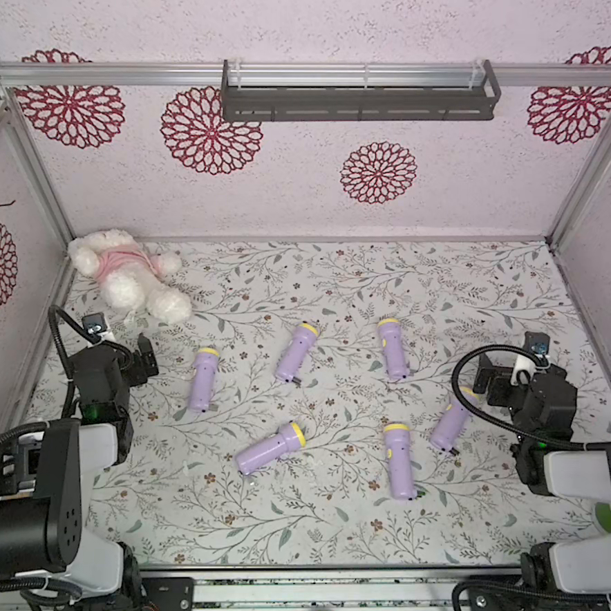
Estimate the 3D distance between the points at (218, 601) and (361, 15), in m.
0.969
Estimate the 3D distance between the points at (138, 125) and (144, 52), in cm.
15.2
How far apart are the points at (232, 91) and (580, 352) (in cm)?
85.4
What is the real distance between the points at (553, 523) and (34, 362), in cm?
100.9
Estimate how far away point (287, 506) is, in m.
0.848
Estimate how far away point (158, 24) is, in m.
0.886
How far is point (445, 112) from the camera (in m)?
0.892
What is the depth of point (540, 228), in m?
1.271
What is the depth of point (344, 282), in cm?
116.1
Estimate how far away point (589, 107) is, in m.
1.019
